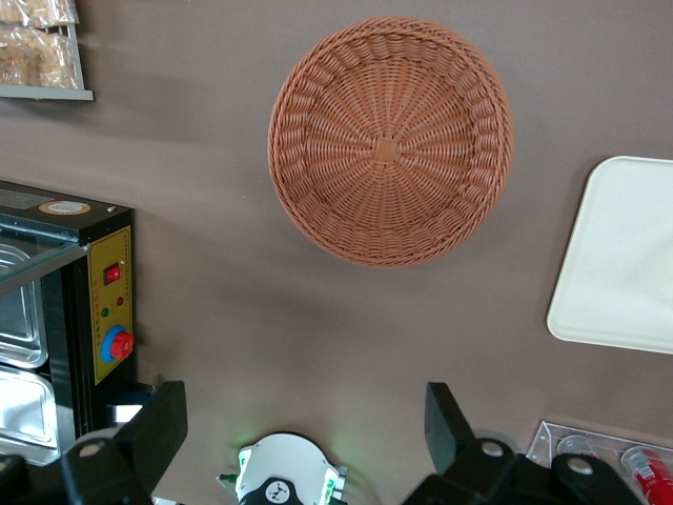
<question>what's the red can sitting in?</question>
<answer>a clear plastic container</answer>
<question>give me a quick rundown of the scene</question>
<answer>Looking down at a grey-brown surface with a round wicker basket near the top and a white rectangular tray on the right. A black machine with a yellow control panel and metal trays is on the left, with plastic-wrapped food on a rack above it. Along the bottom are the black gripper fingers, a white rounded device with green lights, and a clear container holding a red can.</answer>
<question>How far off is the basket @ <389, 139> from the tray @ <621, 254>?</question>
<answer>That's roughly 35.2 centimeters.</answer>
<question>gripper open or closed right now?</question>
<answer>The gripper is open, with its two black fingers spread apart.</answer>
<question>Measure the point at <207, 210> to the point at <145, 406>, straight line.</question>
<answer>I get 51.4 centimeters.</answer>
